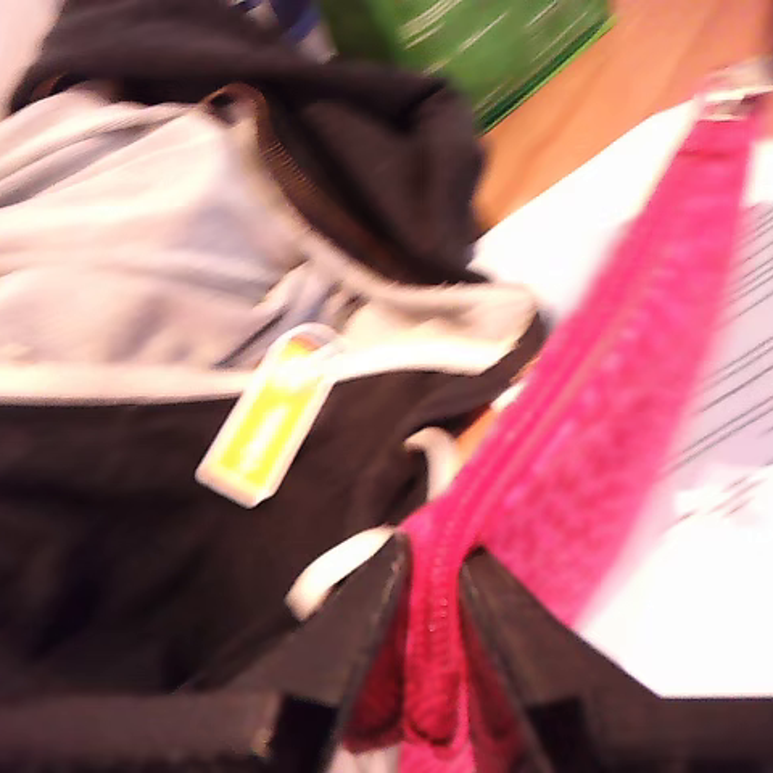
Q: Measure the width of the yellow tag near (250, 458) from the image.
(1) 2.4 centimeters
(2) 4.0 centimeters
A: (2) 4.0 centimeters
